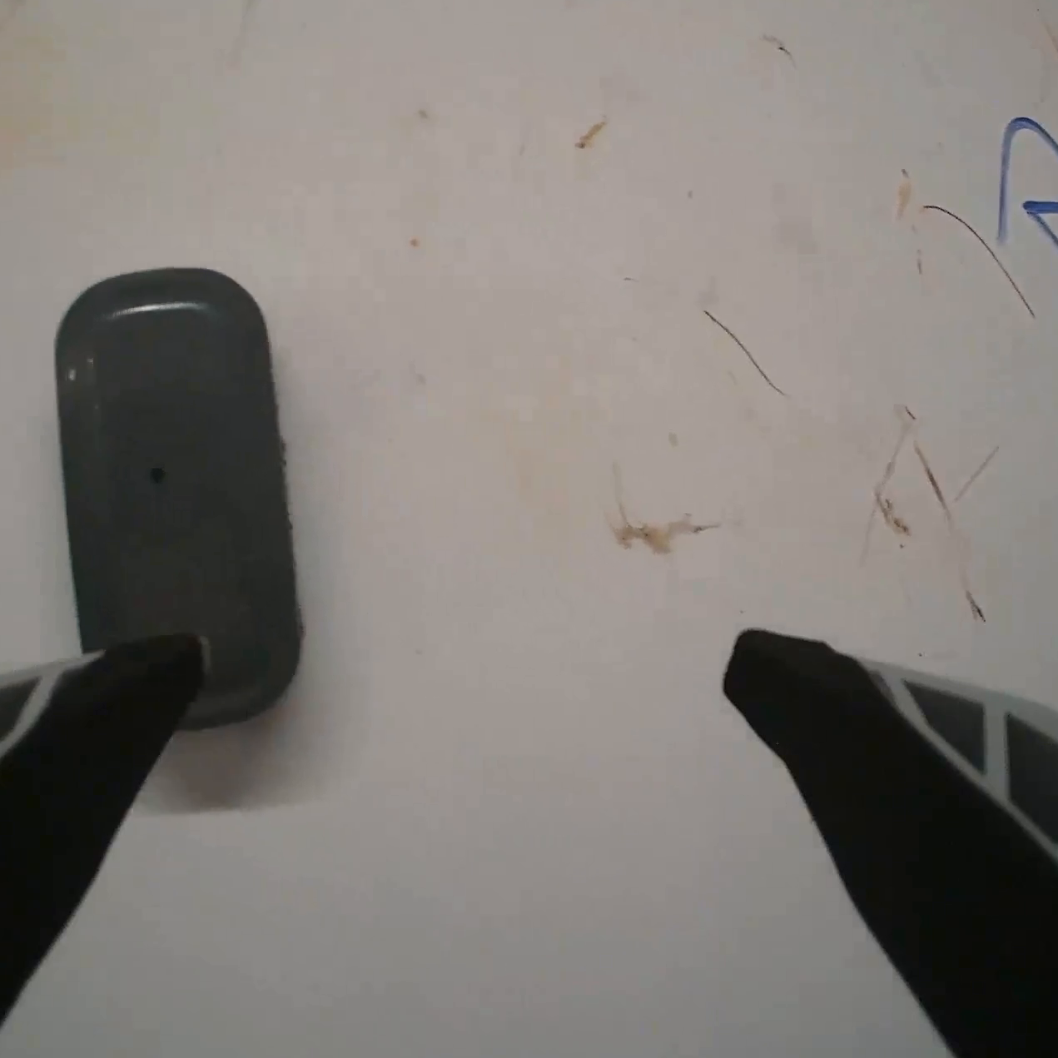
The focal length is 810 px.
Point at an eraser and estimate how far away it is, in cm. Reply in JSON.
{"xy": [175, 487], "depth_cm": 22.3}
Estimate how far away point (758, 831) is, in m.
0.26
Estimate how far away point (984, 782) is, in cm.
6.7
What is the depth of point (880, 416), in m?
0.28
